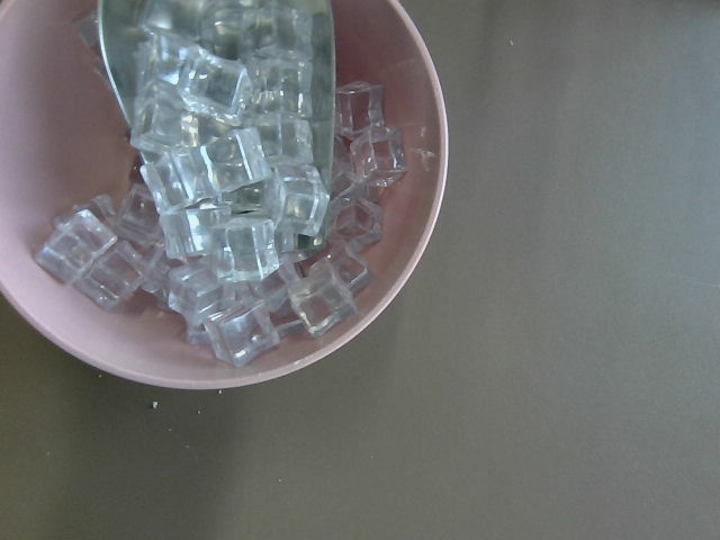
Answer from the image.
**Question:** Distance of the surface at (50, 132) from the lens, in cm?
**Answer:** Approx. 24.9 cm

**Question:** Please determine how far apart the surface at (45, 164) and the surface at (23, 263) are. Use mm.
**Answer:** Approx. 55 mm

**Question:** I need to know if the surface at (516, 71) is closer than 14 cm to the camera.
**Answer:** No

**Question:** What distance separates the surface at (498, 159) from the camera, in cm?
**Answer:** Approx. 32.5 cm

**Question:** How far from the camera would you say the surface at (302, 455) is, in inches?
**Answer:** Approx. 12.1 in

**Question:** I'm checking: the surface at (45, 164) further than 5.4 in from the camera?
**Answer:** Yes

